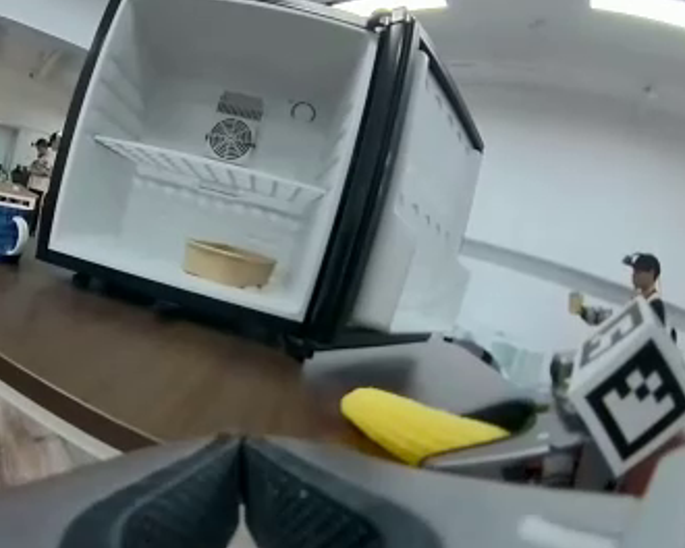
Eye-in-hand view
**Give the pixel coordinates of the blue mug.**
(3, 235)

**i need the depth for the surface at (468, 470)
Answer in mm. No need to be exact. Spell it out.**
Two hundred millimetres

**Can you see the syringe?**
No

